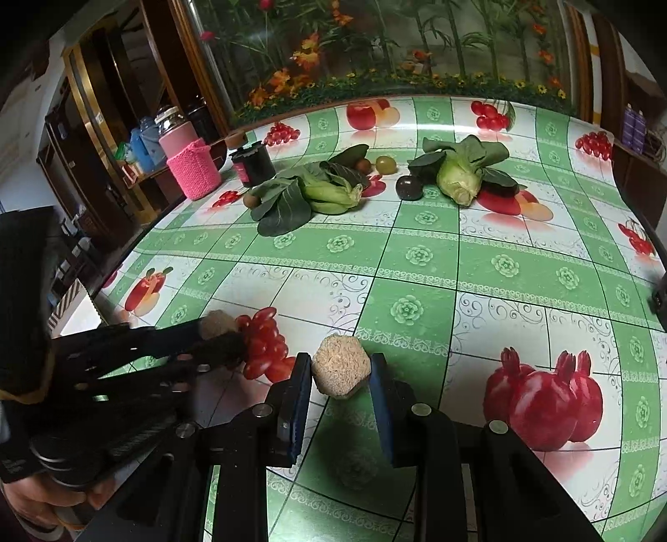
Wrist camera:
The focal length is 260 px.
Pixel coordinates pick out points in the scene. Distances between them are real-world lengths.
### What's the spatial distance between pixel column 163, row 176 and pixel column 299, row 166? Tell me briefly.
Best guess: 151.1 cm.

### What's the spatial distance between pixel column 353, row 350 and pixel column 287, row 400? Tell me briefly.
Best guess: 4.3 cm.

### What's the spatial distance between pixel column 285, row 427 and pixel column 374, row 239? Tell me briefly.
Best guess: 17.1 cm.

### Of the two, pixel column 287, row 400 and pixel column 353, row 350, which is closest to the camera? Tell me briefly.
The closer one is pixel column 287, row 400.

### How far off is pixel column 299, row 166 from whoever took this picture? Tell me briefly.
I'd say 28.9 cm.

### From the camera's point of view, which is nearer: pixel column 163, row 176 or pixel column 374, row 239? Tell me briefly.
Pixel column 374, row 239 is in front.

